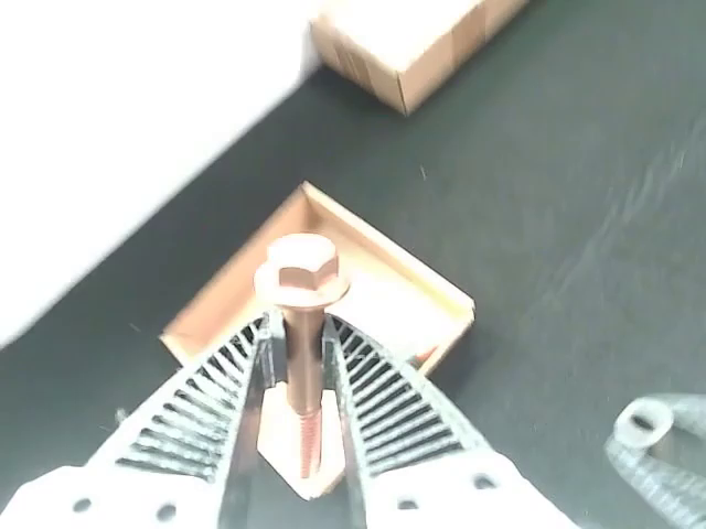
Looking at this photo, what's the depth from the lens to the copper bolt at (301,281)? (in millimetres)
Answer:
About 111 mm.
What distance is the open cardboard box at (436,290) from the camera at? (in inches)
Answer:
Around 14.4 in.
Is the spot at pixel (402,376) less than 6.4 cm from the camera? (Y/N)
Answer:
N.
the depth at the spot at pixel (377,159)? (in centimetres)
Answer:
About 44.1 cm.
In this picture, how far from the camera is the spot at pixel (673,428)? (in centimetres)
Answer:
I'd say 30.9 cm.
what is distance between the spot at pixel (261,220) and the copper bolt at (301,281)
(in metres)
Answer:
Somewhere around 0.341 m.
